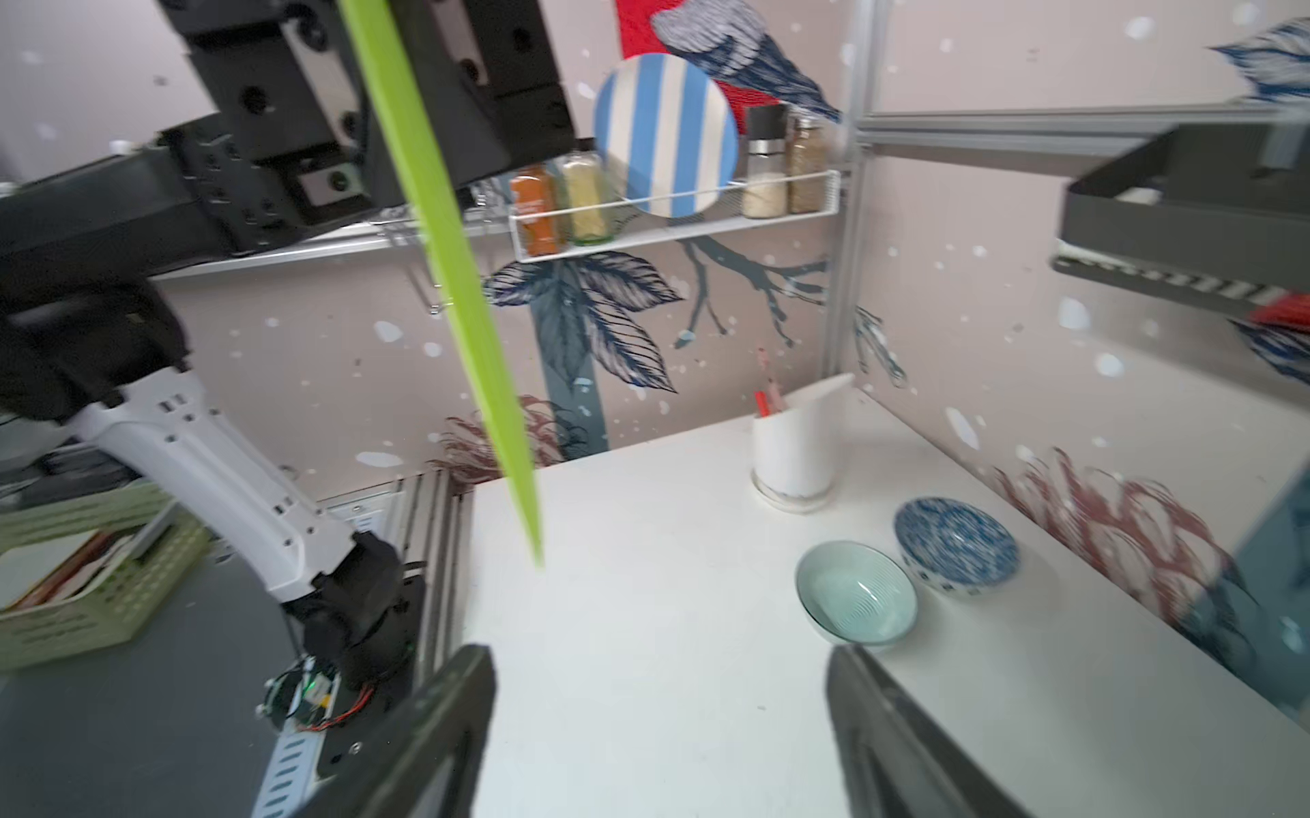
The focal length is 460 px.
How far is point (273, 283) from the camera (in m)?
0.598
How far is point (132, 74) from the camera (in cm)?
47.4
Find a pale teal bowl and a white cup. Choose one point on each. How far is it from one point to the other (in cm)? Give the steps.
Pale teal bowl: pixel (853, 589), depth ≈ 49.0 cm
White cup: pixel (798, 435), depth ≈ 55.9 cm
Gap in the image plane ≈ 15.3 cm
Depth gap = 55.9 − 49.0 = 6.9 cm
Total distance = √(gap in the image plane² + depth gap²) = √(15.3² + 6.9²) = 16.8 cm
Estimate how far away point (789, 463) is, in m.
0.585
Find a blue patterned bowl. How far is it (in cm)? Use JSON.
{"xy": [962, 552], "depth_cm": 53.4}
